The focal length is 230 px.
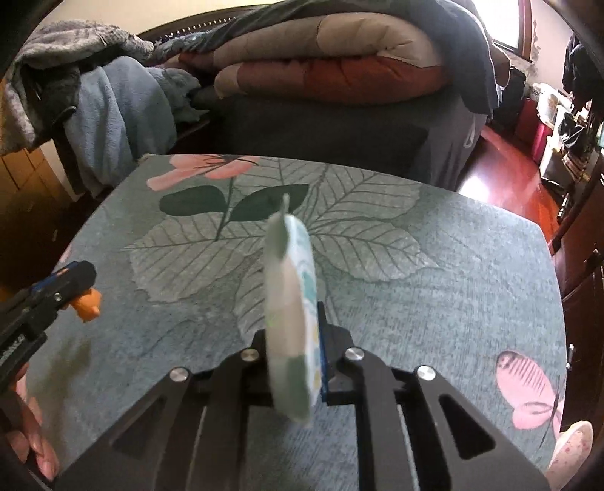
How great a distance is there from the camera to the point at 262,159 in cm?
24.4

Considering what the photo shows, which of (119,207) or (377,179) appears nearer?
(377,179)

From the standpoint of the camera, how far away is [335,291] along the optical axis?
141 millimetres

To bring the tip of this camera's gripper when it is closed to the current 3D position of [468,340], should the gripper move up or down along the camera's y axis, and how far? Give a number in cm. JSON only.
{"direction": "down", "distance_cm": 1.9}

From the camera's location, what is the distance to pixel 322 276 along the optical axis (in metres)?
0.149

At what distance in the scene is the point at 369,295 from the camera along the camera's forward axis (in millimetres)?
137

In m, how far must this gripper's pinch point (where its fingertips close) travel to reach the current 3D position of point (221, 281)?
0.064

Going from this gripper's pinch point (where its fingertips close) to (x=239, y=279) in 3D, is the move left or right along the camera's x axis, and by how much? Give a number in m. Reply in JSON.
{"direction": "left", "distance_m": 0.044}

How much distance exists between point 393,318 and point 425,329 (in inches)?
0.87

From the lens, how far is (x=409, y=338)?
0.118 m

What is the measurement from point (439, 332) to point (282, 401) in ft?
0.342

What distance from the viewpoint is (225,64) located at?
1.462 ft

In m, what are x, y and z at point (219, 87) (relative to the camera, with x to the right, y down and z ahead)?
(-0.226, -0.438, 0.481)

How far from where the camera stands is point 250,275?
0.154m

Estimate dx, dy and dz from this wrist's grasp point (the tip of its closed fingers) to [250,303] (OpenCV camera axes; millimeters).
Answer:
(-35, -3, 12)

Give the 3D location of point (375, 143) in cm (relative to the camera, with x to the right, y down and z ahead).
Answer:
(11.3, -16.7, 32.4)

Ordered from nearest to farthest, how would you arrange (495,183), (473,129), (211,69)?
(473,129) < (211,69) < (495,183)

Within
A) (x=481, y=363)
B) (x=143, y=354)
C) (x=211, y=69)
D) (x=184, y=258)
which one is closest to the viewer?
(x=481, y=363)

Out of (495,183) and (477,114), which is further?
(495,183)

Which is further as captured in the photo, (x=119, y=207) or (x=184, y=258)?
(x=119, y=207)

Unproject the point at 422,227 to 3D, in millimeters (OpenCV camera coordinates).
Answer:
(94, -18, 166)

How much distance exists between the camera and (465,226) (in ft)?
0.535

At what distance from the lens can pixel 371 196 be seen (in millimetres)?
191

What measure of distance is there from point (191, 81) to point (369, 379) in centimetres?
73.0

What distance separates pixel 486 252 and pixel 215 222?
23.0 centimetres

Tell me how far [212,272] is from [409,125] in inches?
12.62
